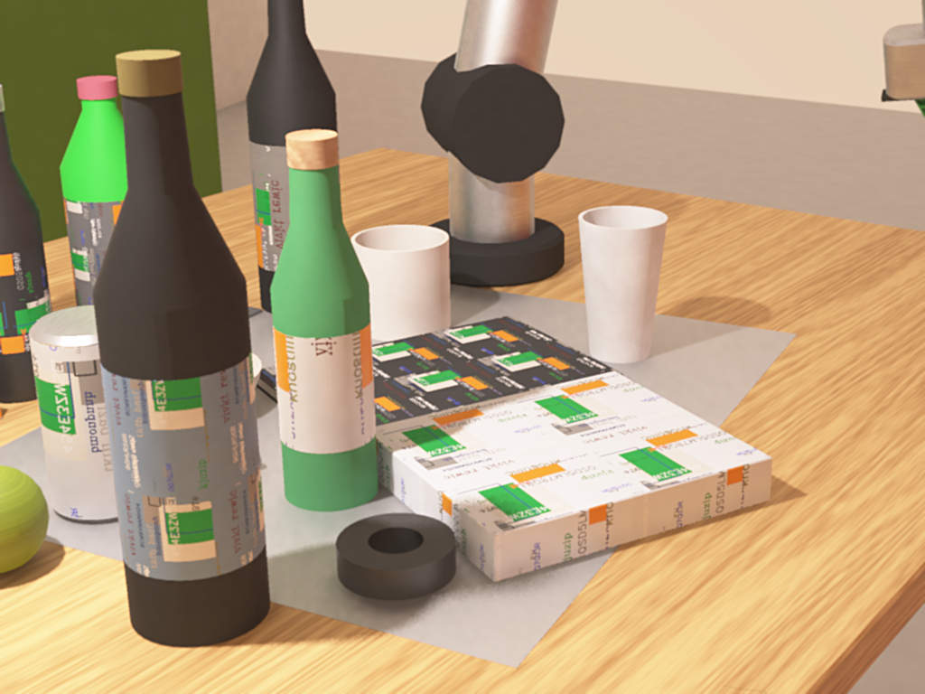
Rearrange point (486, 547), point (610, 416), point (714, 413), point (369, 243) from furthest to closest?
point (369, 243), point (714, 413), point (610, 416), point (486, 547)

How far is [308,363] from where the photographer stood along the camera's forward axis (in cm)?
84.6

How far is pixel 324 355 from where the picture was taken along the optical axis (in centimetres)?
84.4

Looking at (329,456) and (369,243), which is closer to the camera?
(329,456)

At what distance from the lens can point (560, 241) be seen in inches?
51.99

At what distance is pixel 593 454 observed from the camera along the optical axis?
88.1cm

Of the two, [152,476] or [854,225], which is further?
[854,225]

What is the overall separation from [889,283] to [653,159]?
337.9cm

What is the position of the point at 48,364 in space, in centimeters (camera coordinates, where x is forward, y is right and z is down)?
(83.6, -24.5, 1.0)

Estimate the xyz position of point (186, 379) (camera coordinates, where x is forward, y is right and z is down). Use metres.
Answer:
(0.687, -0.134, 0.016)

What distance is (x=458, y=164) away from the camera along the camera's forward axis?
129.4 centimetres

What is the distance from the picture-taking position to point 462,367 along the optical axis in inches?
42.49

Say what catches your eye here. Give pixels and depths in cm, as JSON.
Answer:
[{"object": "bottle", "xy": [322, 341], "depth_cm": 84.1}, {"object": "box", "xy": [566, 472], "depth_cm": 85.8}]

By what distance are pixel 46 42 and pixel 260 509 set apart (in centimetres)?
215.0

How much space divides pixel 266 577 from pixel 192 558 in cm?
5.7

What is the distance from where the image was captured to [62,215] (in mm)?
2786

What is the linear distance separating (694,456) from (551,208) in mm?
717

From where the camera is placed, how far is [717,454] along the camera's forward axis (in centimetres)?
87.7
